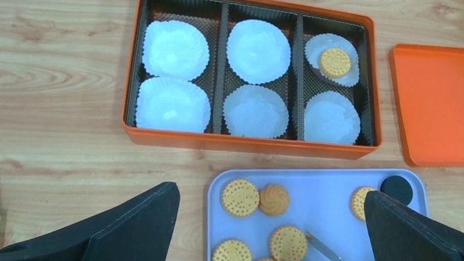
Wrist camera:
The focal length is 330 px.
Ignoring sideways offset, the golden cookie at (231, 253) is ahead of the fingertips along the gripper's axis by 7.5 centimetres.
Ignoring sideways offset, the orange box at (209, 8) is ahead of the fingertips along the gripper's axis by 35.1 centimetres.
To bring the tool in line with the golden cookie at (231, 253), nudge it left.
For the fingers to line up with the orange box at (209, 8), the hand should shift 9.1 centimetres left.
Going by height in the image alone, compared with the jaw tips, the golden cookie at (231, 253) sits lower.
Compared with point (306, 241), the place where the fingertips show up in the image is higher.
